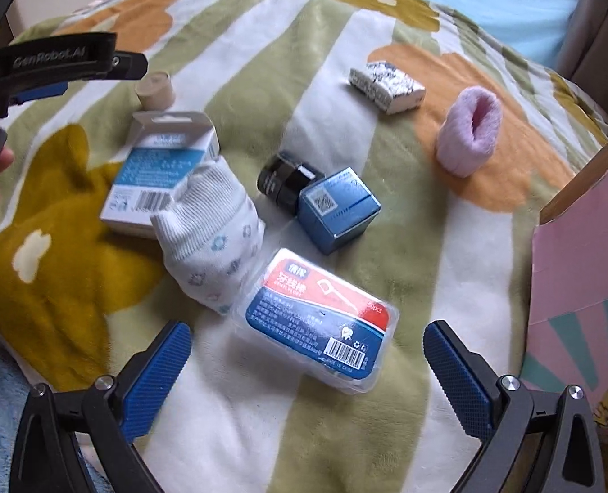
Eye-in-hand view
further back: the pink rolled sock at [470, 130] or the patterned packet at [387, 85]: patterned packet
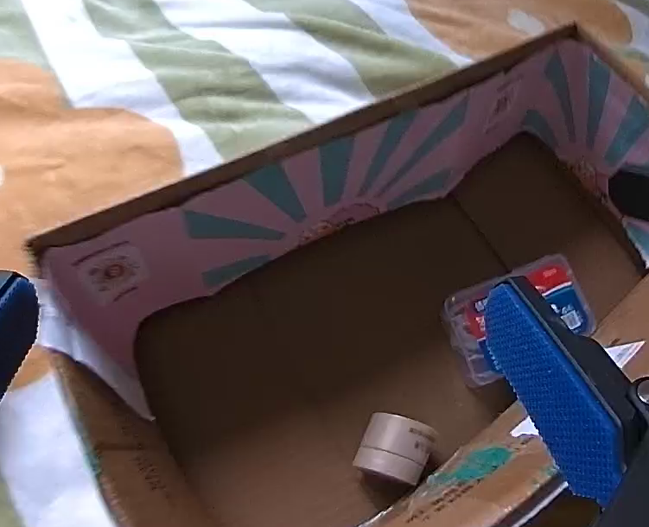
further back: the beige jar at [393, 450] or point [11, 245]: point [11, 245]
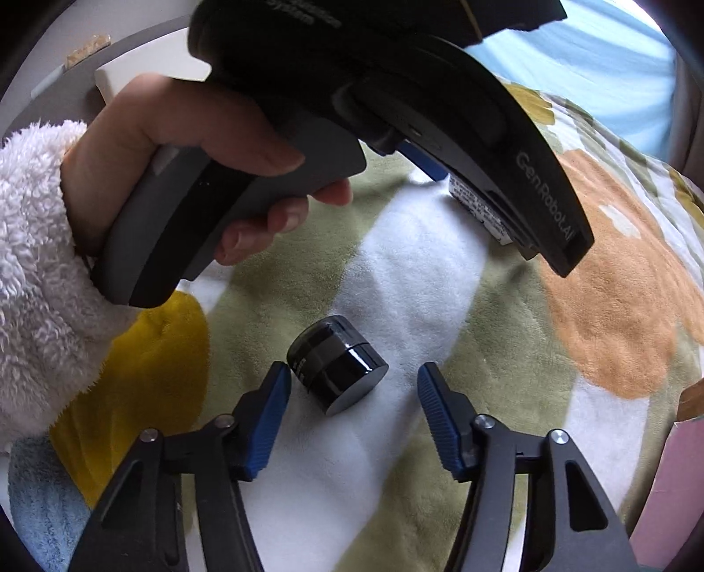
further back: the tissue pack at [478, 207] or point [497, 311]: tissue pack at [478, 207]
